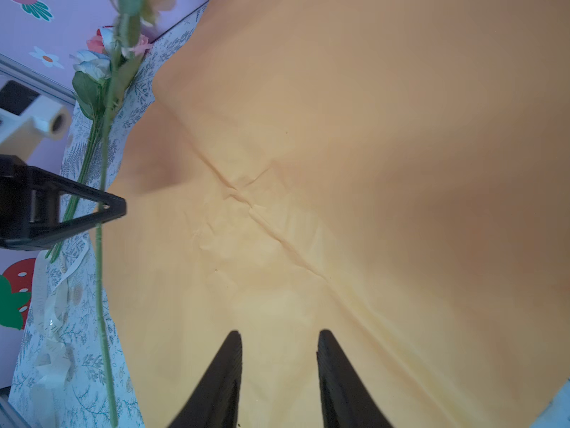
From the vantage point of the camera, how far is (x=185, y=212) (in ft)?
1.074

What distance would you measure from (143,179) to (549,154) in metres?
0.476

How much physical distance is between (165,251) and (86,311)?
0.232 meters

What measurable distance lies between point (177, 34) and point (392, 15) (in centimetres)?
39.3

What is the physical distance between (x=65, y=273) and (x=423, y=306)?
633mm

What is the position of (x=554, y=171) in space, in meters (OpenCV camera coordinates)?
(0.169, -0.025, 0.154)

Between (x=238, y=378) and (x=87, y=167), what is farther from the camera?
(x=87, y=167)

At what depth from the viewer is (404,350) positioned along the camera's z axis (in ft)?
0.582

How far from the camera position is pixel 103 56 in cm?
45.6

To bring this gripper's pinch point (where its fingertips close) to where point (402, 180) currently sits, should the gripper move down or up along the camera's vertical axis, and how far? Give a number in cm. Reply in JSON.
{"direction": "up", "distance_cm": 7.4}

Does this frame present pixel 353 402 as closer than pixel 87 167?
Yes

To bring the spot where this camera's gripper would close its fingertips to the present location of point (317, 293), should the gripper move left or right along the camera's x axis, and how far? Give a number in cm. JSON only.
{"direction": "right", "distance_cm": 3.2}

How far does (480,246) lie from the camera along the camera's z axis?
166mm

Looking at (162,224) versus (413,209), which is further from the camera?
(162,224)

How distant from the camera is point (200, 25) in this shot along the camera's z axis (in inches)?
15.65

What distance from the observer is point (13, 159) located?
0.588 feet

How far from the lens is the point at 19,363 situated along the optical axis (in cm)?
52.8

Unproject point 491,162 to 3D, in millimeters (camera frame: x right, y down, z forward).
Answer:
(144, -34, 171)

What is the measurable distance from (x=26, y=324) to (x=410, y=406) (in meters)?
0.797

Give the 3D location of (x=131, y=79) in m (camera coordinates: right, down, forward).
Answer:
(-0.325, -0.266, 0.492)

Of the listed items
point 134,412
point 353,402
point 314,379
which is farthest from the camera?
point 134,412

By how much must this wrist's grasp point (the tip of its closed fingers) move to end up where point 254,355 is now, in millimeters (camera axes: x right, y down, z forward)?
(-27, 81, 142)

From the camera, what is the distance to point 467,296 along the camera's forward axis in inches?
6.48

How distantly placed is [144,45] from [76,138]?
320mm

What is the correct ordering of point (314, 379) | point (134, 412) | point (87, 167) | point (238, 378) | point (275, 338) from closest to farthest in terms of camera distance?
point (238, 378) < point (314, 379) < point (275, 338) < point (134, 412) < point (87, 167)

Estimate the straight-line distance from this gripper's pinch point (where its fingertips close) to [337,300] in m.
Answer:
0.123

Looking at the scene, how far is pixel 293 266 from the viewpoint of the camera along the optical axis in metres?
0.233
